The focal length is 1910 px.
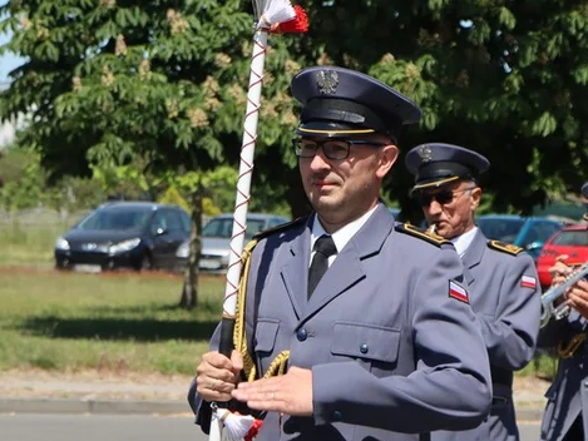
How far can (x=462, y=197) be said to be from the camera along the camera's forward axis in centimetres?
709

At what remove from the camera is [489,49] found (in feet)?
75.7

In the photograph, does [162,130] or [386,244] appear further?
[162,130]

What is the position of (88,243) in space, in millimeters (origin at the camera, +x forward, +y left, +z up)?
(42817, 4627, -521)

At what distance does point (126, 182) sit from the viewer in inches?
2065

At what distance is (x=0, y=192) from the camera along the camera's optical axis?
72.0m

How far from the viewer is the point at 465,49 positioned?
2266 cm

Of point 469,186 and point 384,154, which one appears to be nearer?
point 384,154

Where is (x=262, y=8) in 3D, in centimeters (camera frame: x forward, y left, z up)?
(474, 8, 53)

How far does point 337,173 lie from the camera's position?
15.0 ft

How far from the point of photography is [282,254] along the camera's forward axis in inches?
184

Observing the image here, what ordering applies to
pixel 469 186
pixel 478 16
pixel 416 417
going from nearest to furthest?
pixel 416 417 → pixel 469 186 → pixel 478 16

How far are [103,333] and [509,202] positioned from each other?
5.84 m

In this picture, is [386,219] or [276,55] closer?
[386,219]

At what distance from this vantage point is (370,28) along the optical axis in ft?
75.3

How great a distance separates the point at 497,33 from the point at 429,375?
18903 millimetres

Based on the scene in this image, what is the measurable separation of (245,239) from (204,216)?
5043cm

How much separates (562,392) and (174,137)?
1558cm

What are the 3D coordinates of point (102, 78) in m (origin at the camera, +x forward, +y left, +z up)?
(22.69, 2.28, 1.70)

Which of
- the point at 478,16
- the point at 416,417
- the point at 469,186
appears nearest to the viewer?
the point at 416,417

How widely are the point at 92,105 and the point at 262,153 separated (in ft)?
8.24

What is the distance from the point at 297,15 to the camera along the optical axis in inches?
188

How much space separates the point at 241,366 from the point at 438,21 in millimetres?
18488
